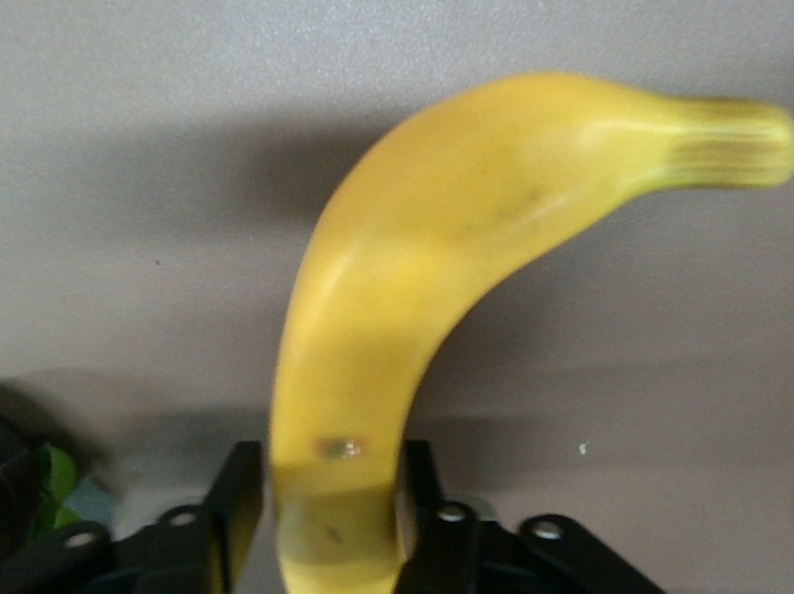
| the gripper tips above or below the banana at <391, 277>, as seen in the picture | below |
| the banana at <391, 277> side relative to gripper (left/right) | right |
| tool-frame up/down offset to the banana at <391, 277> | up by 6.5 centimeters |
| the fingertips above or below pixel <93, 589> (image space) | above |
